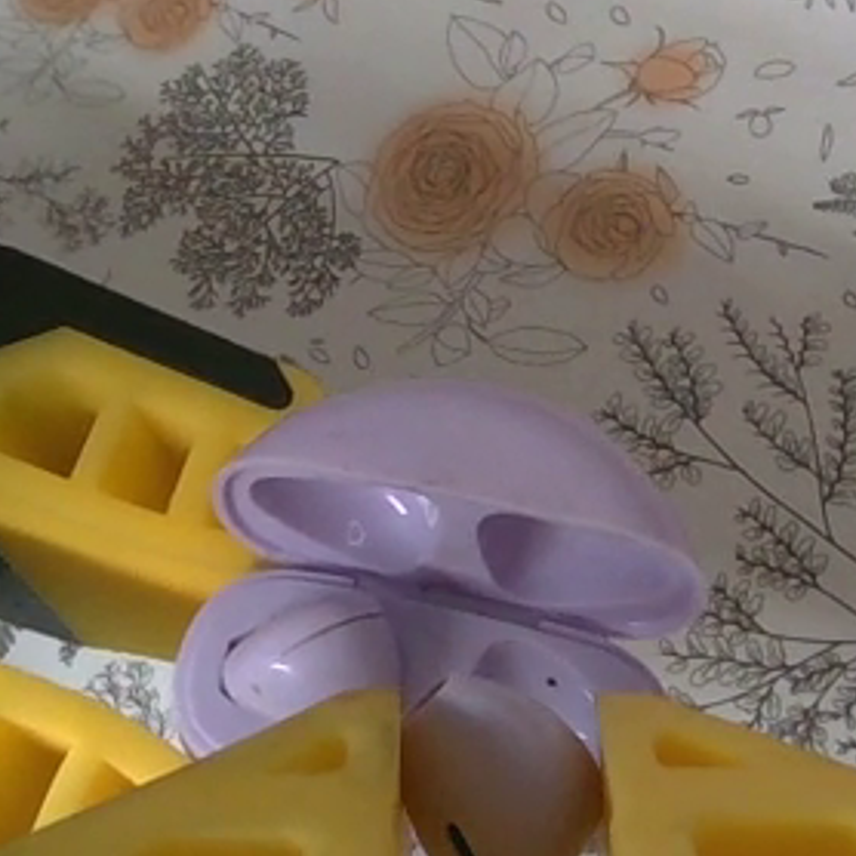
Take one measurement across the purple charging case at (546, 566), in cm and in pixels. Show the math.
True size ~ 4.3 cm
Endpoints: (269, 566), (697, 566)
Apparent size = 697 - 269 = 428 px
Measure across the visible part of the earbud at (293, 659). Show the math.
True size ~ 1.6 cm
Endpoints: (224, 678), (394, 632)
Apparent size = sqrt((394 - 224)**2 + (678 - 632)**2) = 176 px
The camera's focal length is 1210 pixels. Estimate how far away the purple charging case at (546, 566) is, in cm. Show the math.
Depth = focal length * true size / apparent size = 1210 * 4.3 / 428 = 12.2 cm
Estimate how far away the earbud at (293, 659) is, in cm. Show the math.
Depth = focal length * true size / apparent size = 1210 * 1.6 / 176 = 11.0 cm
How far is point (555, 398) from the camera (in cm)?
24.3
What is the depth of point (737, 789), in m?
0.07
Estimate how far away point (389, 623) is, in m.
0.12
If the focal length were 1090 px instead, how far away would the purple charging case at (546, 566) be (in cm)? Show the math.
Depth = focal length * true size / apparent size = 1090 * 4.3 / 428 = 11.0 cm
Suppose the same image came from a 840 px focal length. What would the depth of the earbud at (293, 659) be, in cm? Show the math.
Depth = focal length * true size / apparent size = 840 * 1.6 / 176 = 7.6 cm
